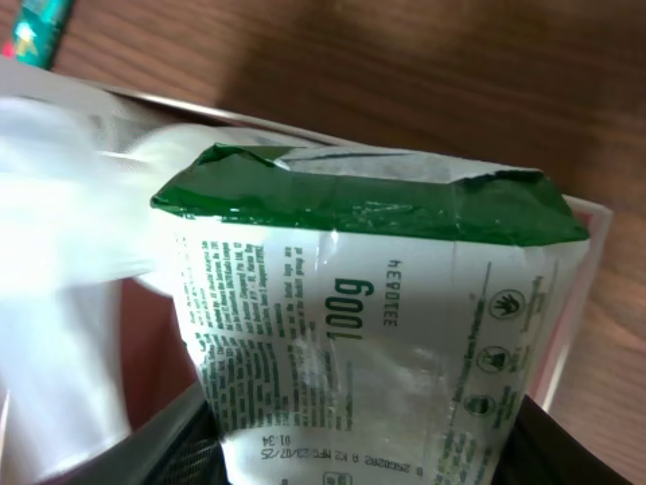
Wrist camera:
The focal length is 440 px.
please estimate depth for the spot at pixel (463, 140)
Answer in centimeters. -> about 19.6 cm
Measure how far the spot at pixel (368, 107) and the spot at pixel (521, 447) are from each other. Answer in centimeters. -> about 17.8 cm
closer one? the spot at pixel (333, 138) / the spot at pixel (190, 92) -> the spot at pixel (333, 138)
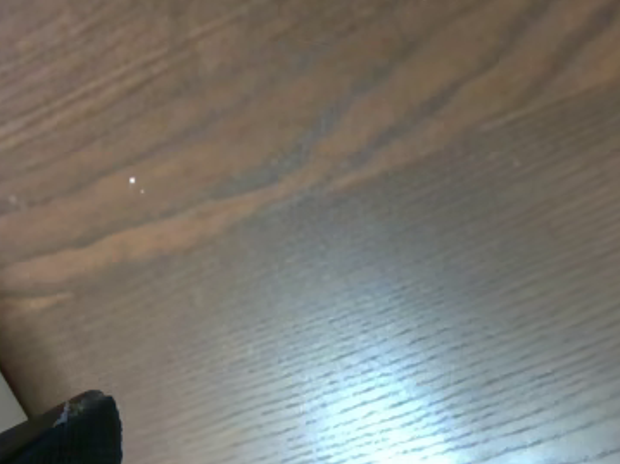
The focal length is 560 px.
please estimate depth for the spot at pixel (598, 188)
Answer in centimeters. -> about 22.7 cm
Measure how far the spot at pixel (520, 409) and the spot at pixel (341, 154) are from each other. Answer in centimeters. -> about 14.7 cm
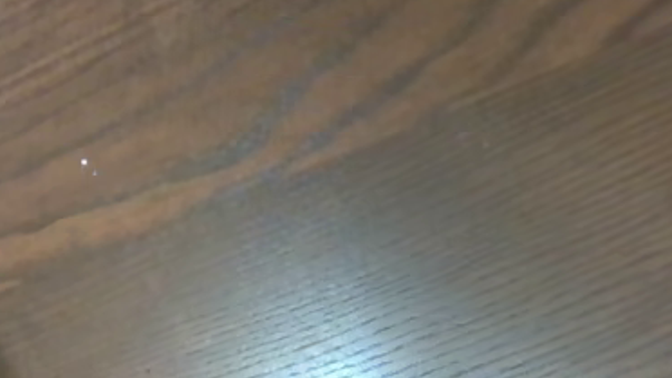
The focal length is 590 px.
please estimate depth for the spot at pixel (580, 212)
Answer in centimeters. -> about 24.2 cm
Measure how far the spot at pixel (71, 330) and the spot at pixel (580, 212) are from each other. Answer in centimeters. -> about 24.1 cm
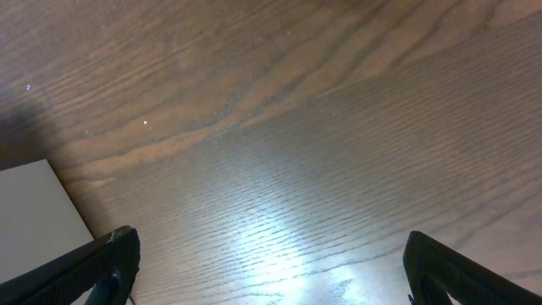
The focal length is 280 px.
please estimate depth for the spot at pixel (384, 32)
Answer in centimeters. -> about 22.4 cm
Measure how far the spot at pixel (241, 44) and the spot at pixel (49, 82) are from each other. Answer in centimeters. -> about 19.6 cm
